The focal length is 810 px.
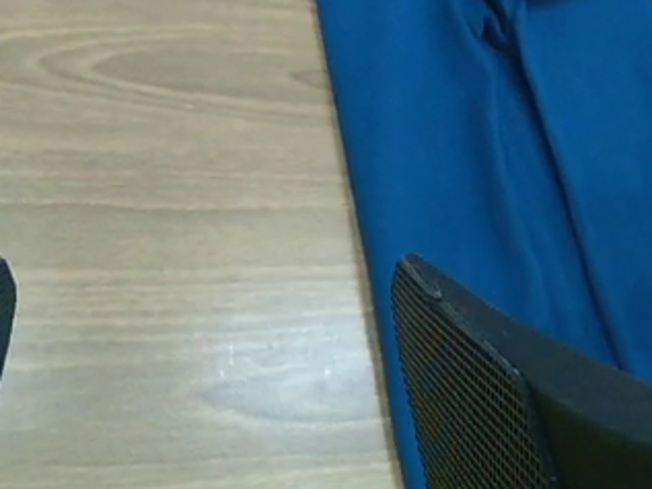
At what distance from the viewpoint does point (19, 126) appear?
0.325m

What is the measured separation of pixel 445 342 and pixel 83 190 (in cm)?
24.5

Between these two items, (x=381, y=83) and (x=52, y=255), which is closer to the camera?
(x=52, y=255)

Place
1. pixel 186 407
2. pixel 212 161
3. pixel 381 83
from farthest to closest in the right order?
1. pixel 381 83
2. pixel 212 161
3. pixel 186 407

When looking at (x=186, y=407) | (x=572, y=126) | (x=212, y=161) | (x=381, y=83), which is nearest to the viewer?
(x=186, y=407)

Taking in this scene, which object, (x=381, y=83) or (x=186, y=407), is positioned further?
(x=381, y=83)

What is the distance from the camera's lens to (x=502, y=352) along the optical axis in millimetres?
99

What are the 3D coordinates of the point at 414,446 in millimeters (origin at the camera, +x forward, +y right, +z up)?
(358, 36, -85)

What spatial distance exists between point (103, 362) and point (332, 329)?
10.0cm

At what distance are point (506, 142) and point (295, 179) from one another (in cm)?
11.6

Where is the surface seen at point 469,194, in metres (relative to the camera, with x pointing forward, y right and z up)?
(0.398, 0.068, 0.025)

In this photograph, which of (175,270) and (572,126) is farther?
(572,126)

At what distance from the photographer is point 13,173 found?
0.319 meters

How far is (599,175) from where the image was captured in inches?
16.96

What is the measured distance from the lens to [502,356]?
0.098m

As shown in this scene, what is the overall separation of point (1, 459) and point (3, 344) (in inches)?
6.90

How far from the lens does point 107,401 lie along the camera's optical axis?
0.313 meters

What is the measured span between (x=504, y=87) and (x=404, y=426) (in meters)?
0.182

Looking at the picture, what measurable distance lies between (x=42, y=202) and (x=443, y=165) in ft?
0.617

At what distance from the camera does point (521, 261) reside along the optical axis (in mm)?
396

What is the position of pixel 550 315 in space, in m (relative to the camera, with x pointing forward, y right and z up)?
(0.399, 0.104, -0.033)

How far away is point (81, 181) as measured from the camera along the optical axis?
1.083 feet

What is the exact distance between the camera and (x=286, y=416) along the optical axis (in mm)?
341
